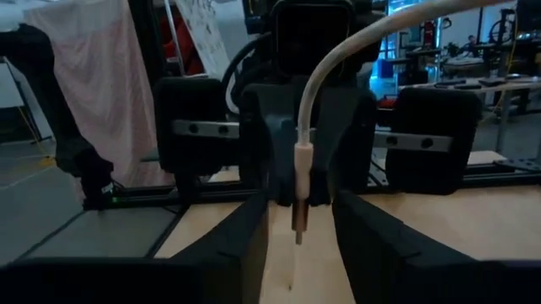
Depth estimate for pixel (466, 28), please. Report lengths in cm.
437.6cm
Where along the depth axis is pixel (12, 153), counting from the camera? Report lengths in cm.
446.6cm
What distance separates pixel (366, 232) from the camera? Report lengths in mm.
74mm
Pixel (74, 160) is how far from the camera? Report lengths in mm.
606mm
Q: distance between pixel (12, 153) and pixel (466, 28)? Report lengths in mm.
7683mm
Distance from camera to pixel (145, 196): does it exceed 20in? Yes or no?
Yes
